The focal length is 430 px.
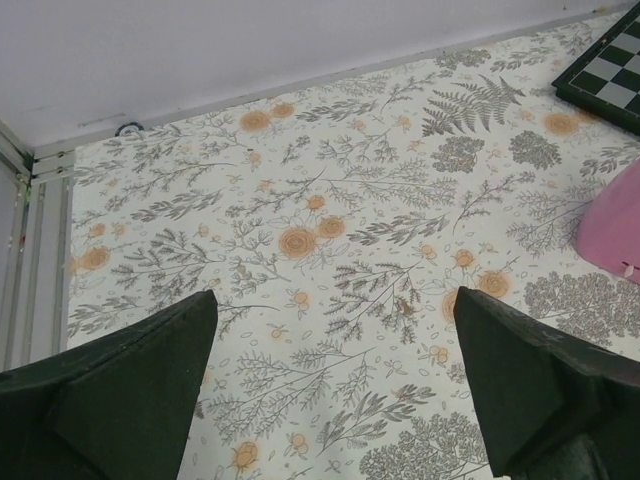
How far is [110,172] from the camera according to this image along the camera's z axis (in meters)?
0.550

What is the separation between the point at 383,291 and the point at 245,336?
140mm

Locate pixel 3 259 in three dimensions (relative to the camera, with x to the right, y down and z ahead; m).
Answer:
(-0.380, 0.024, 0.530)

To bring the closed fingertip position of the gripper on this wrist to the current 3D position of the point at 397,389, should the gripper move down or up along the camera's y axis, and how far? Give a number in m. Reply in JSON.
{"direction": "down", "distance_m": 0.110}

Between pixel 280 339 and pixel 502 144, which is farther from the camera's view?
pixel 502 144

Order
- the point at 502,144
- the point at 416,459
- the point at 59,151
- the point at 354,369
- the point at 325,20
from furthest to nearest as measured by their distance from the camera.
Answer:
the point at 59,151 > the point at 325,20 > the point at 502,144 > the point at 354,369 > the point at 416,459

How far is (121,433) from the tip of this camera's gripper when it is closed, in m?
0.078

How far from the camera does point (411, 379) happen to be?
37.5 cm

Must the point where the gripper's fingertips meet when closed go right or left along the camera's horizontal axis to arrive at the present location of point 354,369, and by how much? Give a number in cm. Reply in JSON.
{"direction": "right", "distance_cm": 2.6}

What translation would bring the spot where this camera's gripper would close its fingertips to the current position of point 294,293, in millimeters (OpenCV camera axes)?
(-30, 33, 283)

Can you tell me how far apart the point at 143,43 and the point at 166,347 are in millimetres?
529

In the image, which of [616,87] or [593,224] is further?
[616,87]

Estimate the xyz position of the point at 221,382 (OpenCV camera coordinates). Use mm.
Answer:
(-89, 129, 391)

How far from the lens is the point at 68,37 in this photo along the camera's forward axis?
19.93 inches

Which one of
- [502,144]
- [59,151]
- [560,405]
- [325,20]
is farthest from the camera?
[59,151]

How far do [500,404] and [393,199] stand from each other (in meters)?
0.389

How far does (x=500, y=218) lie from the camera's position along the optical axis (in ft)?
1.493

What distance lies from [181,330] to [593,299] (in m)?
0.408

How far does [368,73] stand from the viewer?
0.605 metres

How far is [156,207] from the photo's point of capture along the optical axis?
1.678ft

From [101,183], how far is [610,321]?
1.904 feet

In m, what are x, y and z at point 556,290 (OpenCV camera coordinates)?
(0.229, 0.049, 0.404)

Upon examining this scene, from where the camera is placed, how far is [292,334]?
0.409 metres

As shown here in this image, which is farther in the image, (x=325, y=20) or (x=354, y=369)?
(x=325, y=20)

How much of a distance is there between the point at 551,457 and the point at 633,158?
531mm

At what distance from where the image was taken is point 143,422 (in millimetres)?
97

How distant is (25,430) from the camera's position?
0.204ft
